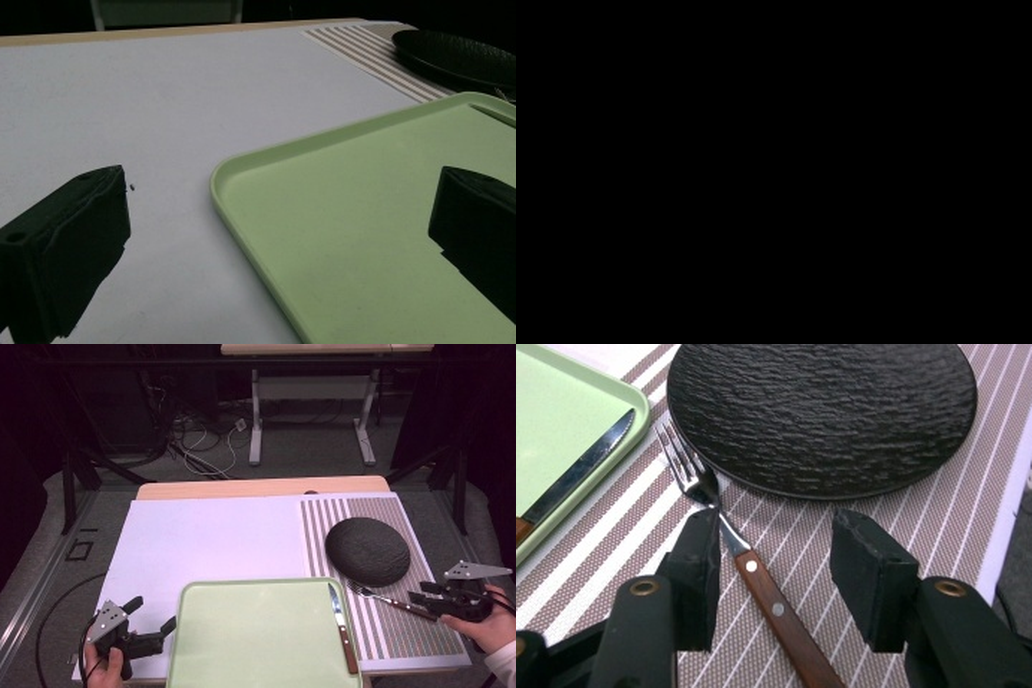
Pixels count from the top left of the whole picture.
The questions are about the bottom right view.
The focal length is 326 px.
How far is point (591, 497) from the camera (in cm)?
21.2
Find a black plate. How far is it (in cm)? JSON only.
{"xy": [821, 408], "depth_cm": 22.9}
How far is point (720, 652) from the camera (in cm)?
16.3
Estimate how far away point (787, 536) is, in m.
0.193
